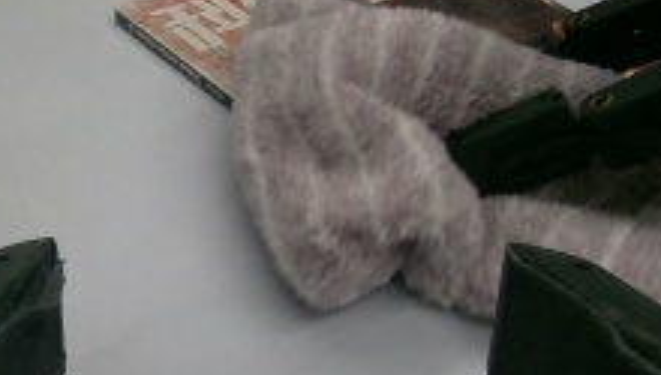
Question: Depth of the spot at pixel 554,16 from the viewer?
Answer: About 34.0 cm.

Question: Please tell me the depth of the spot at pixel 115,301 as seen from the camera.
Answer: About 16.7 cm.

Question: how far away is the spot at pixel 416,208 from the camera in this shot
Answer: About 16.8 cm.

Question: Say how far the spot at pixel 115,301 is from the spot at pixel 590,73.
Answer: About 14.1 cm.

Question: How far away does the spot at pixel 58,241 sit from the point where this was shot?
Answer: About 17.9 cm.

